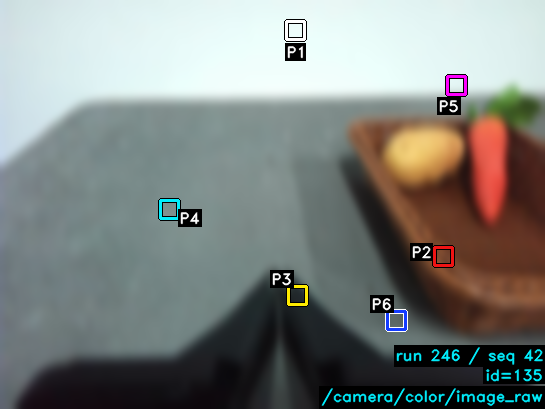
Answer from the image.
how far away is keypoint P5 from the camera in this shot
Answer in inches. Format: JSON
{"value_in": 29.7}
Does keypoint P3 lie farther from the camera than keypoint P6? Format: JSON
{"value": false}
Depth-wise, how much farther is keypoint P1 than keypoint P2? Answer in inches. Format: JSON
{"value_in": 17.0}
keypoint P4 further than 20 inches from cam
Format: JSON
{"value": false}
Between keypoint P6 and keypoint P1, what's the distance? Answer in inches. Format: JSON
{"value_in": 22.1}
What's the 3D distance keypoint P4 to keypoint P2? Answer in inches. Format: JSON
{"value_in": 10.6}
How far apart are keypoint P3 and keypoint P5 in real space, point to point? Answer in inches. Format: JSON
{"value_in": 30.4}
